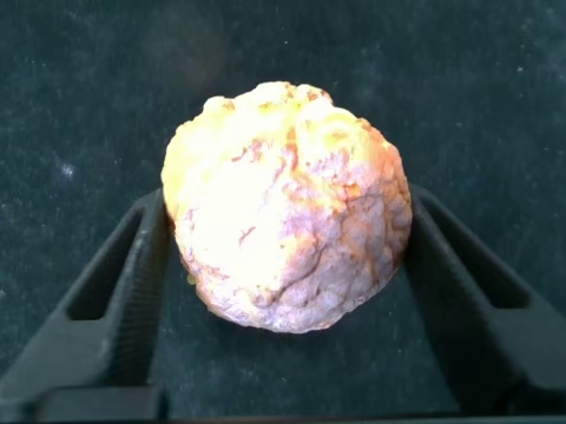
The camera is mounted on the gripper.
1. Measure the point at (13, 113) to the lumpy orange-and-yellow ball near (285, 224), straight line. Use centimeters.
11.8 cm
2. How far is the point at (110, 171) located from the point at (500, 323) (centimeters)?
13.0 cm
3. Estimate how far from the lens the lumpy orange-and-yellow ball near (285, 224) is. Use centimeters.
8.7 cm
